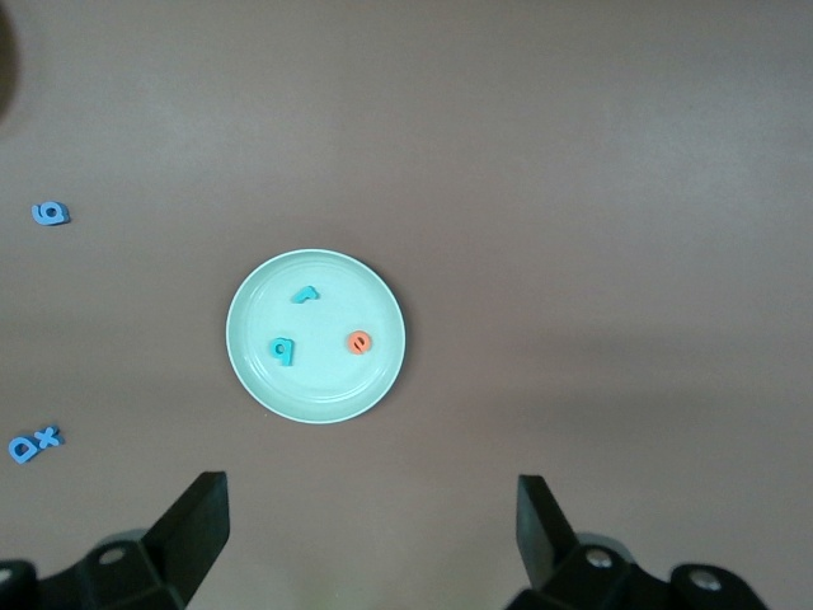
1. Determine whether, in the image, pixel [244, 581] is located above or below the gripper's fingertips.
Below
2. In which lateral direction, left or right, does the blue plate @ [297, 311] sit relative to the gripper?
Left
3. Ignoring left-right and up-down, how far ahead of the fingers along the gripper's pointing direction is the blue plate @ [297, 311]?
Roughly 40.1 cm
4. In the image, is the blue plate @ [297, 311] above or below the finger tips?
Above
